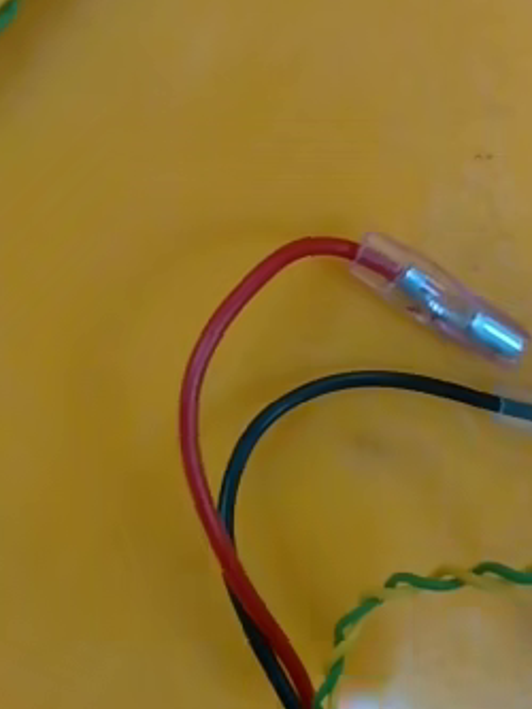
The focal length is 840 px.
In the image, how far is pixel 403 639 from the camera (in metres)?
0.109

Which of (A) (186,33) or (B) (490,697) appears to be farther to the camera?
(B) (490,697)

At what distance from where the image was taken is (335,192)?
9.3cm

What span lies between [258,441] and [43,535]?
0.097 ft

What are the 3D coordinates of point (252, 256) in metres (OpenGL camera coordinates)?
(-0.001, 0.011, -0.095)

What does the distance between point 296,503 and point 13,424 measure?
3.5 cm

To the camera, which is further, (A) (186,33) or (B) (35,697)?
(B) (35,697)

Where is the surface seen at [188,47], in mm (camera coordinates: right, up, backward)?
(-8, 32, -89)

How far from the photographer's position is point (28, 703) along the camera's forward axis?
0.113 m

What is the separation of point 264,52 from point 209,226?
19 millimetres

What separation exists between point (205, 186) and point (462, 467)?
45 mm

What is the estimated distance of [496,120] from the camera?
0.090 meters

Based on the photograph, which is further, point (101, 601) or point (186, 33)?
point (101, 601)

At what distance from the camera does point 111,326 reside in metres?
0.098

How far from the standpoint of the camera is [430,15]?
0.087 m

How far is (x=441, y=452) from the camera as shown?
10.1 centimetres

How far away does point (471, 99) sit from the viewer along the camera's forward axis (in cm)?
8.9

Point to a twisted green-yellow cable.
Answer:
[473,578]
